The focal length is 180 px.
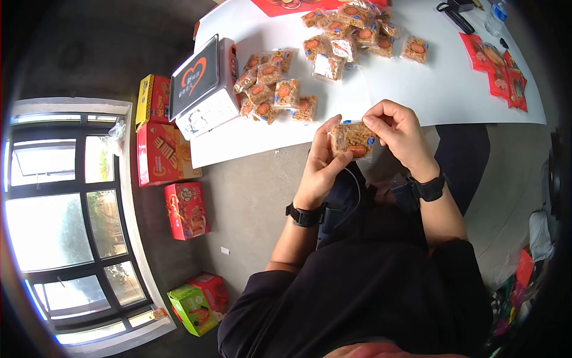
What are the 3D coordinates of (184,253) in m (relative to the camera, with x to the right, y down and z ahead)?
(-0.870, 0.681, 1.303)

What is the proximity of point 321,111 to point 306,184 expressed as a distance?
0.820ft

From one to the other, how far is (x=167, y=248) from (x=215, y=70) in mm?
1409

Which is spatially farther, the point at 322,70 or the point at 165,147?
the point at 165,147

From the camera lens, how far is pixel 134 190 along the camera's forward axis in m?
1.054

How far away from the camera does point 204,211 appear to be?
1392mm

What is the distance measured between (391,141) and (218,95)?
53.1 cm

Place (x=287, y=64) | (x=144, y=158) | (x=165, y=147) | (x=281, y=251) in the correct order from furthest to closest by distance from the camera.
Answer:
1. (x=165, y=147)
2. (x=144, y=158)
3. (x=287, y=64)
4. (x=281, y=251)

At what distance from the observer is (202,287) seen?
3.939 feet

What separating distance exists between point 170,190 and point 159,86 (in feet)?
2.735

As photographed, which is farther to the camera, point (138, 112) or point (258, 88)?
point (138, 112)

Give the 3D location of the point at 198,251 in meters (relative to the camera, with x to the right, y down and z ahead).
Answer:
(-0.745, 0.666, 1.365)

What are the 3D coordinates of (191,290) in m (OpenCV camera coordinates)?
(-0.754, 0.933, 1.122)

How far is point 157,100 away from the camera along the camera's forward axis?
41.74 inches

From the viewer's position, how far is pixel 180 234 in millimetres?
1195

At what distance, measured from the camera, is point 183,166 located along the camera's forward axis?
4.062 ft

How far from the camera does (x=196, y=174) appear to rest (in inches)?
53.66

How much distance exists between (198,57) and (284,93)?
44.5 cm

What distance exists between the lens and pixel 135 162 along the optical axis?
3.489 ft

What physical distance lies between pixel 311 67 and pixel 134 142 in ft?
4.553

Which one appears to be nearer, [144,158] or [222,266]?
[144,158]

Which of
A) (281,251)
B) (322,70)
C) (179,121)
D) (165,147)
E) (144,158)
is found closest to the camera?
(281,251)

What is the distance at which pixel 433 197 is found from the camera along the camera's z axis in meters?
0.208
